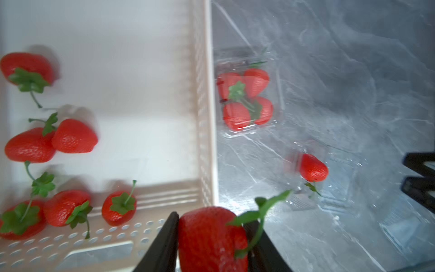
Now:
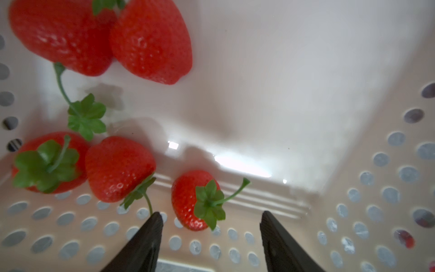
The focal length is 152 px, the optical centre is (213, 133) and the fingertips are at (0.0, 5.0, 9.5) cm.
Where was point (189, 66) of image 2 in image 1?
[96, 140]
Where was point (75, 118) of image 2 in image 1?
[36, 187]
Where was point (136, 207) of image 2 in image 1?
[82, 231]
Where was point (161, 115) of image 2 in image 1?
[89, 169]
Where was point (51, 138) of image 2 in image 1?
[22, 203]
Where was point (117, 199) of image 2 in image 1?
[65, 224]
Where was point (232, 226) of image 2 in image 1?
[151, 219]
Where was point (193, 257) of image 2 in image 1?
[118, 240]
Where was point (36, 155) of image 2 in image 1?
[13, 213]
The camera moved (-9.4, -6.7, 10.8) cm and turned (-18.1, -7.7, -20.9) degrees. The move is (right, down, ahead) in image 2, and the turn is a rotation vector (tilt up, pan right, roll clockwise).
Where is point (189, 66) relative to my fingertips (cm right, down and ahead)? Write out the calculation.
In image 1: (96, 140)
Lens distortion: small
Corrected for the turn = (96, 140) rotated by (18.1, 7.7, 20.9) degrees = (132, 54)
Shift in x = 132 - 189 = -57 px
Pixels from centre = 132 - 213 = -81 px
Depth = (focal length · move right - pixels from centre · move ahead) / shift = (152 · (-9.4) - (-81) · 10.8) / (-57) = (-1428.8 - (-874.8)) / (-57) = -554 / (-57) = 9.7 cm
Right of the camera ≈ -1.5 cm
Down from the camera ≈ -4.0 cm
From the fingertips = (right, down, depth) - fingertips = (-1.5, -4.0, 9.7) - (0.0, 5.0, 9.5) = (-1.5, -9.0, 0.2) cm
Would the fingertips close on that exact spot? no
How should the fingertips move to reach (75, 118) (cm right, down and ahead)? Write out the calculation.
In image 1: (36, 187)
Lens distortion: small, but non-square pixels can throw off triangulation
Depth ≈ 9.9 cm
Right of the camera = (x - centre x) · depth / focal length = (75 - 213) · 9.9 / 152 = -9.0 cm
Down from the camera = (y - centre y) · depth / focal length = (118 - 133) · 9.9 / 152 = -1.0 cm
From the fingertips = (right, down, depth) - fingertips = (-9.0, -1.0, 9.9) - (0.0, 5.0, 9.5) = (-9.0, -6.0, 0.4) cm
Would the fingertips close on that exact spot? no
